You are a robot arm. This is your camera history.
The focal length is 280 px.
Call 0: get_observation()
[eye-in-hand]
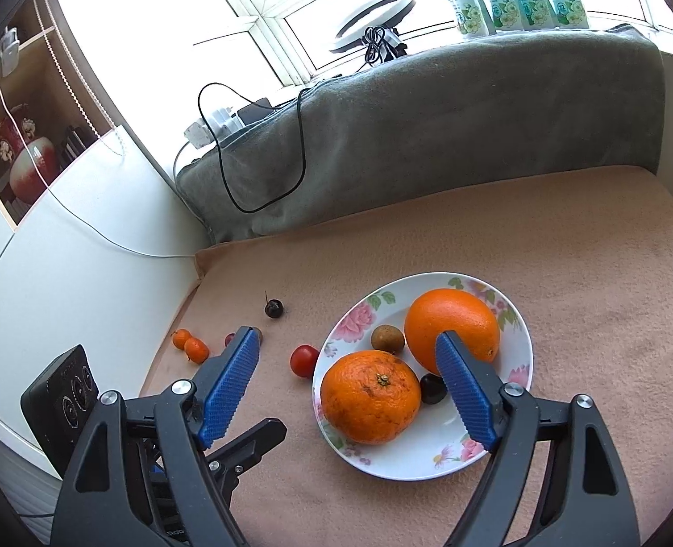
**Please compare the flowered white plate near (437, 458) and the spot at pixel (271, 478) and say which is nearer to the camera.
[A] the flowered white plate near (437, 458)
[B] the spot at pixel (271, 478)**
A

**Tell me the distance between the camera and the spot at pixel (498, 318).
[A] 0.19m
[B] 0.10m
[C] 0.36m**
A

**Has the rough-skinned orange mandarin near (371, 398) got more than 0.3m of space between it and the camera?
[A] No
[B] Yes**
A

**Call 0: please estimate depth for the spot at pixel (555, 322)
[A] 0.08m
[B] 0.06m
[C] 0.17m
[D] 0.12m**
C

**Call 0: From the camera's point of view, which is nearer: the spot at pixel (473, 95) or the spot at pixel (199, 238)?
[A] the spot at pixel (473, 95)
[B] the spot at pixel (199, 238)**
A

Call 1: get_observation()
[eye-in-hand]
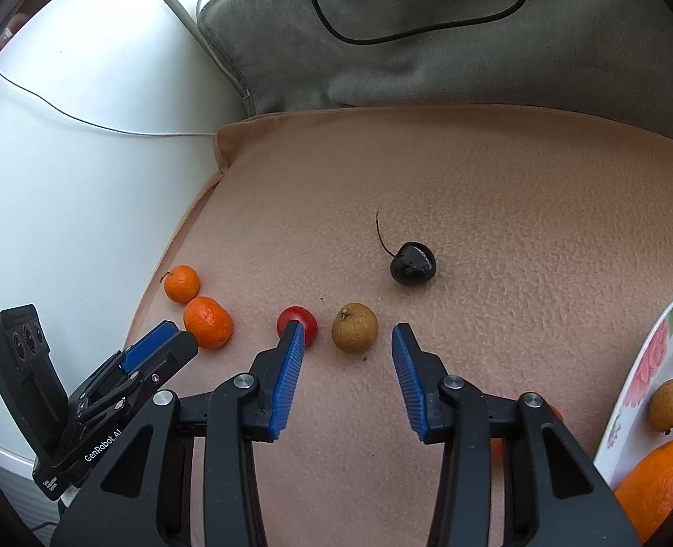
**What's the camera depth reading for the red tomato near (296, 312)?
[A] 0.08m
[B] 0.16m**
B

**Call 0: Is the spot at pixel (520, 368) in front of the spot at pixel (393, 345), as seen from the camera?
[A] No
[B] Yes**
B

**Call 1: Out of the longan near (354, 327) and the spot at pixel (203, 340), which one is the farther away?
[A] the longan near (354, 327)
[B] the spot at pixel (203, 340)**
B

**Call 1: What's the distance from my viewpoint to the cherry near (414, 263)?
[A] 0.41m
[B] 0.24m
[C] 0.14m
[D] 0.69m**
C

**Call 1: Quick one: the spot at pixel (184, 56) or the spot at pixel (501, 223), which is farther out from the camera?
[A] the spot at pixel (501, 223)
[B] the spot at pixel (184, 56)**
B

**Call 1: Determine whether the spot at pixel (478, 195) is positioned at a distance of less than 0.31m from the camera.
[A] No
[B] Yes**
B

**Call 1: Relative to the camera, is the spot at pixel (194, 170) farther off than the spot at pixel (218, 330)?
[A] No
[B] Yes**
B

